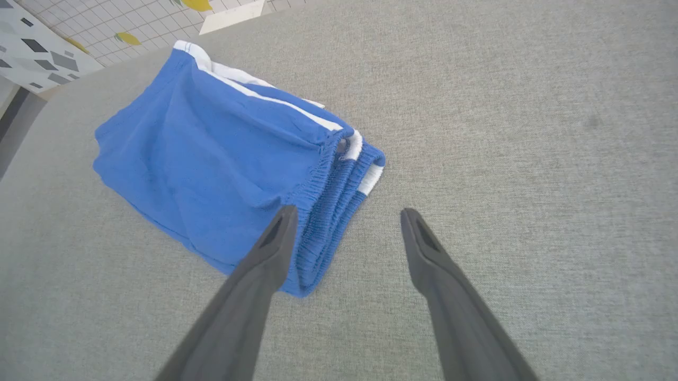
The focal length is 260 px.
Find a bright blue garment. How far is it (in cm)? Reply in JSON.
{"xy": [222, 150], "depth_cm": 20.8}
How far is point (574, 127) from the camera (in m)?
0.16
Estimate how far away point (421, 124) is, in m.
0.19
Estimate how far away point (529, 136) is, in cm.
16.8
